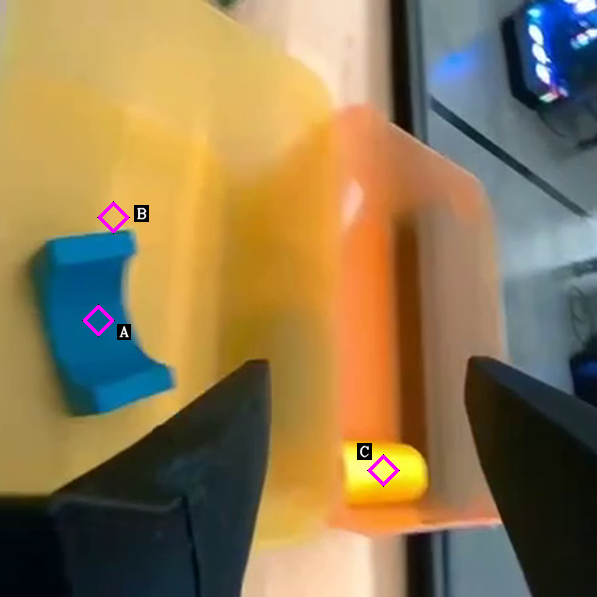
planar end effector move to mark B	left: 3.7 in, up: 0.3 in
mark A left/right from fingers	left: 3.5 in
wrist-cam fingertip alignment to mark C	right: 0.9 in, down: 4.4 in
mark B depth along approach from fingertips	5.0 in
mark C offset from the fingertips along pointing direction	4.7 in
